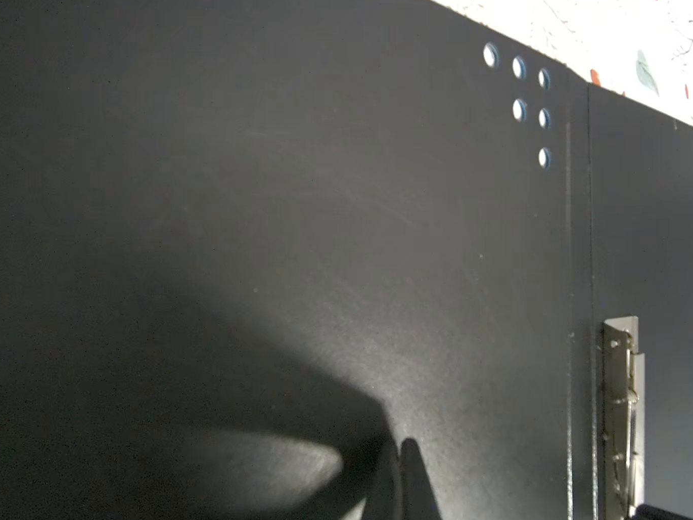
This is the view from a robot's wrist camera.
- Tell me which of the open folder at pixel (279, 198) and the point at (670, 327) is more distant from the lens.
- The point at (670, 327) is farther.
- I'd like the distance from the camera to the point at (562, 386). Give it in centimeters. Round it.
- Somewhere near 13 cm.
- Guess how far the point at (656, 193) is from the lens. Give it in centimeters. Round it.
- That's 16 cm.
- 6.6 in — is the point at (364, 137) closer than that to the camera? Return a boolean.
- True
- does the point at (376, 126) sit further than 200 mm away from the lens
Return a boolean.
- False
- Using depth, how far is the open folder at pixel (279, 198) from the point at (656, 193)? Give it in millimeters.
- 201 mm
